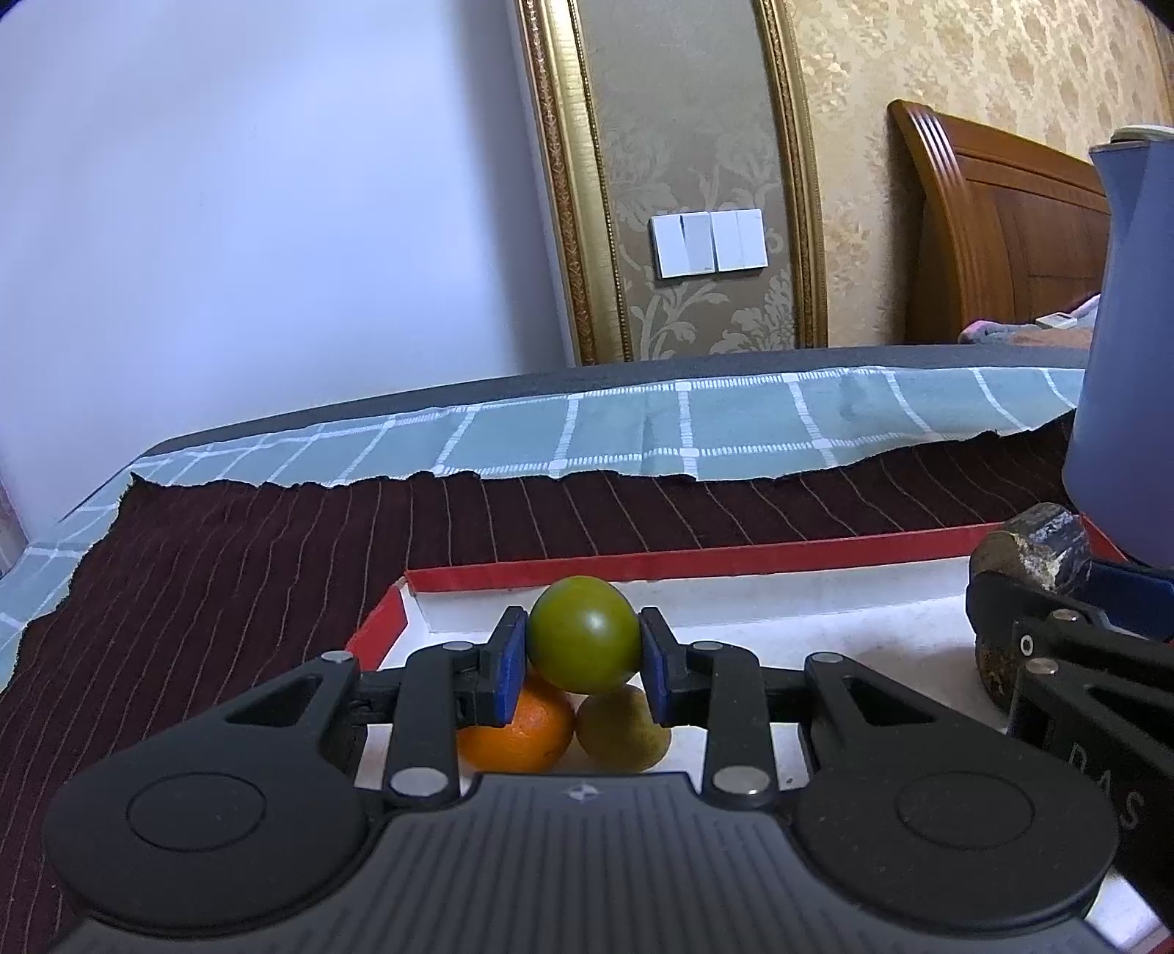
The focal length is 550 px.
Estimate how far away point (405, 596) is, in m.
0.216
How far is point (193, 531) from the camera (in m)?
0.357
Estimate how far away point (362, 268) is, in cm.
73.0
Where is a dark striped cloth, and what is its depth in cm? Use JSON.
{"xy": [213, 588], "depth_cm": 28.8}
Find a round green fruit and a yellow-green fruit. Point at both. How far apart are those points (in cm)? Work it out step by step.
Round green fruit: at (580, 630), depth: about 13.6 cm
Yellow-green fruit: at (617, 730), depth: about 15.5 cm
Offset across the image: about 3.9 cm
Depth offset = 15.5 - 13.6 = 1.9 cm
Straight-line distance = sqrt(offset across the image^2 + depth offset^2) = sqrt(3.9^2 + 1.9^2) = 4.3 cm
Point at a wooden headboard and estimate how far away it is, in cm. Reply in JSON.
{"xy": [1012, 213], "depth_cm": 71.4}
